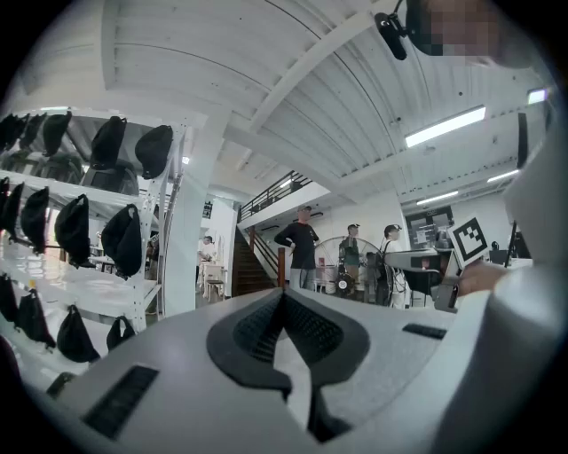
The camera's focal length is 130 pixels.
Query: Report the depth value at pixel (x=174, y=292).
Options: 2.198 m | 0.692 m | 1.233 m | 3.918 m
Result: 0.692 m
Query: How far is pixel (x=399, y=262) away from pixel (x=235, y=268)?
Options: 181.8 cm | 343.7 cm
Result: 343.7 cm
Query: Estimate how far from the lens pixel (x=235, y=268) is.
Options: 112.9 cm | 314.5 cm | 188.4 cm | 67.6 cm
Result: 314.5 cm
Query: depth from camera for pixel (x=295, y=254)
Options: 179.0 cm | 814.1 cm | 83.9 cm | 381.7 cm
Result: 179.0 cm
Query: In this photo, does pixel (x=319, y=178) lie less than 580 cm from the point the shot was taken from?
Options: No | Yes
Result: Yes
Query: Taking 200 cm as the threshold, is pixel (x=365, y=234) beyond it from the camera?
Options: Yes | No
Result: Yes
